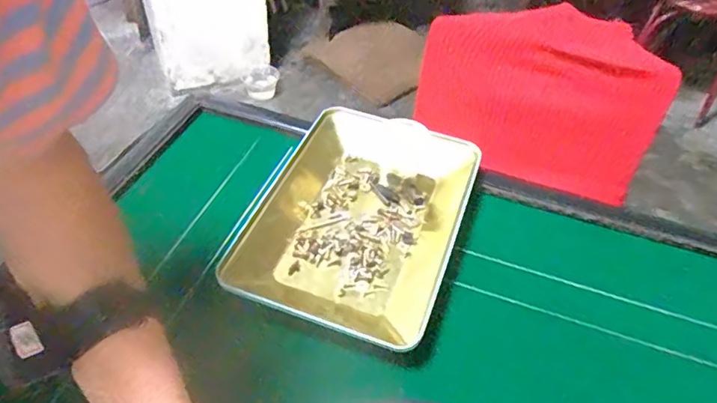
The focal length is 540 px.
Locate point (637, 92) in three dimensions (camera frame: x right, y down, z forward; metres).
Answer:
(0.408, -0.159, 0.795)

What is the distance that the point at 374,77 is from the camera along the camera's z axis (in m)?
2.163

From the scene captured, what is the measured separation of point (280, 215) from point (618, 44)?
0.540 m

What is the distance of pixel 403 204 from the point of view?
0.637 meters

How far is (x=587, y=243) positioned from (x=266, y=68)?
1.569 m

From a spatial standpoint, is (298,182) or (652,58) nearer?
(298,182)

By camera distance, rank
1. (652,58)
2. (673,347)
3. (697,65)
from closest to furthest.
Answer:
(673,347)
(652,58)
(697,65)

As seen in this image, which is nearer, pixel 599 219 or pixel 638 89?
pixel 599 219

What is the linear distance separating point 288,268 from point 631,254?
15.27 inches

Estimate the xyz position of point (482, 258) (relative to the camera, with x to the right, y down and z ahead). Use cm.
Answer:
(13.8, 6.4, 60.7)

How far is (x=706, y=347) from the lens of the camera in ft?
1.767

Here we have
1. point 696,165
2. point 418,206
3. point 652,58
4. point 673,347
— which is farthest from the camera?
point 696,165

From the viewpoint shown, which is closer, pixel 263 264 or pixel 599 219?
pixel 263 264

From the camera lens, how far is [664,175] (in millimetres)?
1880

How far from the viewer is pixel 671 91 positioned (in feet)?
2.542

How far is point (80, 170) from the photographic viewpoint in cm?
41.3

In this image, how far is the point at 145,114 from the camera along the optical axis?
187.0 centimetres

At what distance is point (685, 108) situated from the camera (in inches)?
75.34

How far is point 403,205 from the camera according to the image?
63.7 centimetres

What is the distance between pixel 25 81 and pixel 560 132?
2.392 feet

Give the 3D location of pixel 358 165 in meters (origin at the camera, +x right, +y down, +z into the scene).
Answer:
(0.000, -0.046, 0.681)

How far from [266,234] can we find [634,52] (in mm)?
577

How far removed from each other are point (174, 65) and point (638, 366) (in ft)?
5.566
